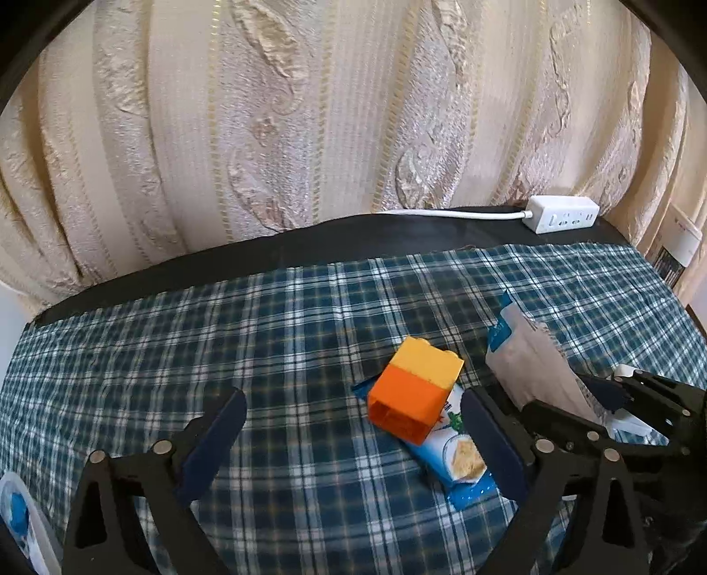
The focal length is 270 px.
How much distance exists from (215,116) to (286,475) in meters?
0.28

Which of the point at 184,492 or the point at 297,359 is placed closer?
the point at 184,492

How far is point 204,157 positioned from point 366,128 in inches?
6.14

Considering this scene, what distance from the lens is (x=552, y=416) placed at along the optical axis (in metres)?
0.11

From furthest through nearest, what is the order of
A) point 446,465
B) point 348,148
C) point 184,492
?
point 348,148 → point 446,465 → point 184,492

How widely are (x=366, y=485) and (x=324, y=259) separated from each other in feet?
0.65

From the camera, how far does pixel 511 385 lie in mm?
138

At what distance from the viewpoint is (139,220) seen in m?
0.21

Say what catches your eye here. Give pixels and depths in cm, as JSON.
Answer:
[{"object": "blue cracker packet", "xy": [459, 459], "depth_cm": 11.5}, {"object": "curtain", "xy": [309, 111], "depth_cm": 19.1}, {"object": "tabletop", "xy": [220, 345], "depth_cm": 19.4}]

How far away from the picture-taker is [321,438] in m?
0.15

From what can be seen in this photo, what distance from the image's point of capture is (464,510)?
11.2cm

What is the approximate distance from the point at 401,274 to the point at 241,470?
0.20 meters

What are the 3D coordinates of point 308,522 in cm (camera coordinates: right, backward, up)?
(-2.5, -11.3, -11.4)

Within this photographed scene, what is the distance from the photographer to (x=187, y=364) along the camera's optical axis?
0.600 ft

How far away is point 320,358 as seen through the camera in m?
0.18

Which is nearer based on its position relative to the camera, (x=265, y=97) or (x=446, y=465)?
(x=446, y=465)

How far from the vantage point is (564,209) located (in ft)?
0.91

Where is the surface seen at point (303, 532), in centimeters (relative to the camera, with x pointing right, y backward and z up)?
(-2.8, -10.8, -11.9)
